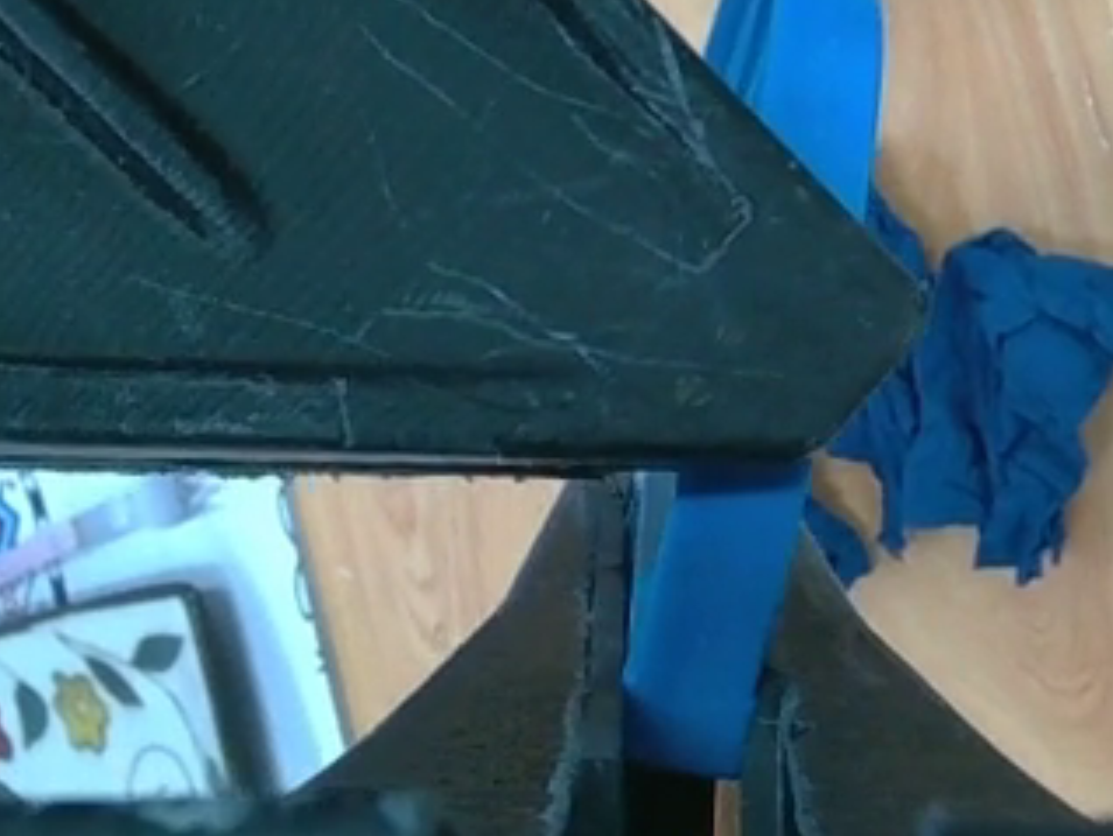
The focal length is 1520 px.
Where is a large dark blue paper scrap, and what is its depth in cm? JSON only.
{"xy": [964, 431], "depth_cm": 35.2}
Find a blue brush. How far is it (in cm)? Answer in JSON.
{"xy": [799, 36], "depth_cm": 10.3}
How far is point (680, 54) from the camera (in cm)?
8.2
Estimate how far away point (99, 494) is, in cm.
58.1
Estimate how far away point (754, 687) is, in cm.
9.4
